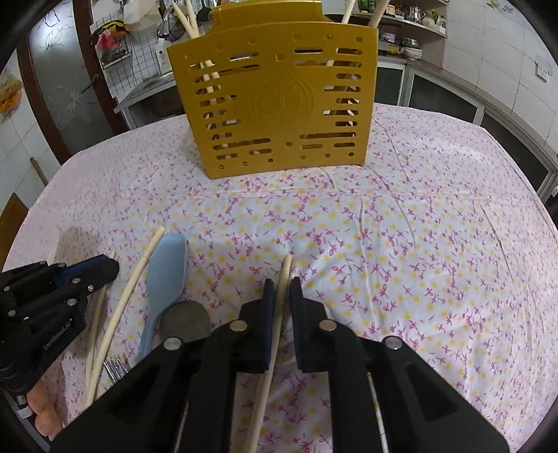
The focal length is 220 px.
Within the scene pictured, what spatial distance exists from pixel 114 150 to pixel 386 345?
17.60 inches

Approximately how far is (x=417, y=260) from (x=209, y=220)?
0.157m

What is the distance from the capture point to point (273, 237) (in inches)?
5.78

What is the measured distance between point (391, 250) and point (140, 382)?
0.154 m

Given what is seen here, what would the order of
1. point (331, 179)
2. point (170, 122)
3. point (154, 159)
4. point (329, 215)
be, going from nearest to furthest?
1. point (329, 215)
2. point (331, 179)
3. point (154, 159)
4. point (170, 122)

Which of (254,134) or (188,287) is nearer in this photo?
(188,287)

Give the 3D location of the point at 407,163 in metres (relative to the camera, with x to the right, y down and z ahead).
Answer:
(0.131, -0.067, 0.185)

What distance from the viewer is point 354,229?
0.475ft

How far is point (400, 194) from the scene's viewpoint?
161 mm

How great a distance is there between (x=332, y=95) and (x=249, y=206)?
0.358 ft

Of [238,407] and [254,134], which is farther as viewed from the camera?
[254,134]

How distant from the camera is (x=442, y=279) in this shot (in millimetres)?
113

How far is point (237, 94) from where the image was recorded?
133mm

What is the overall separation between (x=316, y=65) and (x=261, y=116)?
59 mm

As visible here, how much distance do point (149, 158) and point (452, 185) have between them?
1.170 ft

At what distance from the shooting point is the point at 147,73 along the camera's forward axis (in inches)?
33.52

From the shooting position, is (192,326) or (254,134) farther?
(254,134)

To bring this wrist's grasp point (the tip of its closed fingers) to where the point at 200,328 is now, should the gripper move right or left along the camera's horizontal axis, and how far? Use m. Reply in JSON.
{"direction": "left", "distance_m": 0.048}

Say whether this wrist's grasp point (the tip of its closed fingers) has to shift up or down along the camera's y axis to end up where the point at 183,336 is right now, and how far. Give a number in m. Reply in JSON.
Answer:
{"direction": "down", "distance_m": 0.028}

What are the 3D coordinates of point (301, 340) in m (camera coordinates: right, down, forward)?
(0.008, 0.043, 0.075)

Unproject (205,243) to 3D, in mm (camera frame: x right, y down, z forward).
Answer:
(-53, 11, 148)

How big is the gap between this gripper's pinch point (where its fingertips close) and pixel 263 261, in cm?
2.1

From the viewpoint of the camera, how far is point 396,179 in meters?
0.172

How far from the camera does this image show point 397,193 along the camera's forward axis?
16.1 cm

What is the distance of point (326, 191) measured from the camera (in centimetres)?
16.9

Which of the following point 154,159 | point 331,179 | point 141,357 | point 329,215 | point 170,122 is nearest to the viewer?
point 141,357

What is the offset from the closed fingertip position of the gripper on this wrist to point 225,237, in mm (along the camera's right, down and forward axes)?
(-40, -30, 21)
